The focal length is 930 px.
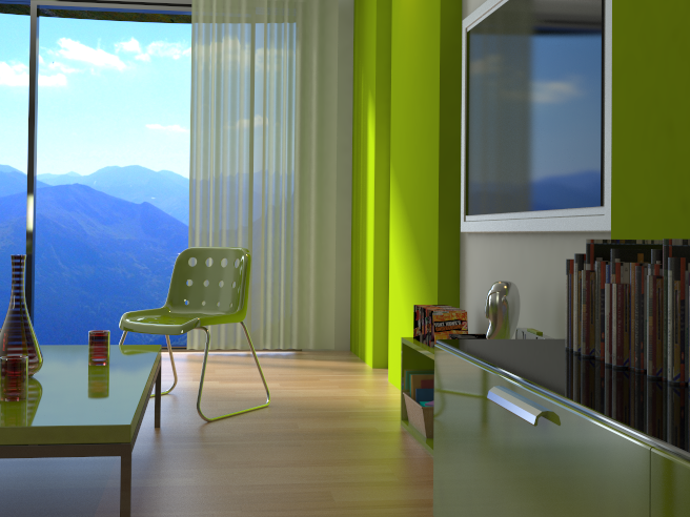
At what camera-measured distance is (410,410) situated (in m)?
3.96

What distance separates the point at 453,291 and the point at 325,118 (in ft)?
8.58

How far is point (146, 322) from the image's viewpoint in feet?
14.1

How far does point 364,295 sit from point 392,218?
1024 mm

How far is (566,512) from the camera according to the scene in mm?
1392

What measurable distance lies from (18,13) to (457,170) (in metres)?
9.64

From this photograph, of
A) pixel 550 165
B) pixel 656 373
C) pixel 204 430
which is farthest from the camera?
pixel 204 430

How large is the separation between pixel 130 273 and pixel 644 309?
11341mm

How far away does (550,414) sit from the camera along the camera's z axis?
1453 millimetres

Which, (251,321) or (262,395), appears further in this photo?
(251,321)

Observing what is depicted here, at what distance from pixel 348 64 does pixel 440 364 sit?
480 cm

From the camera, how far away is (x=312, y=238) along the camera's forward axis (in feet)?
21.3

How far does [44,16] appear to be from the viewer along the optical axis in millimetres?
12172

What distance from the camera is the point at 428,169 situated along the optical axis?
14.4 ft

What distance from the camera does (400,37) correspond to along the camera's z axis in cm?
504

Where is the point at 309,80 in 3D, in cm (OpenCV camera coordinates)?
(-25, -125, 649)

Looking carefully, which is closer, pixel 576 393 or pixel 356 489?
pixel 576 393

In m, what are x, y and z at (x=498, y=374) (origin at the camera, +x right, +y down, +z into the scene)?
(0.28, 0.21, 1.71)

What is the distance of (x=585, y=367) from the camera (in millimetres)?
1758

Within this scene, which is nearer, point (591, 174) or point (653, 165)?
point (653, 165)

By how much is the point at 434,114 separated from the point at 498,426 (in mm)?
2741

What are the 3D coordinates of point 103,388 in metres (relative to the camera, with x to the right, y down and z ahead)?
(-0.74, 0.39, 2.85)

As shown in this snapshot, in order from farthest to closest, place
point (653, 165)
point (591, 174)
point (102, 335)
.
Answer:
point (102, 335), point (591, 174), point (653, 165)
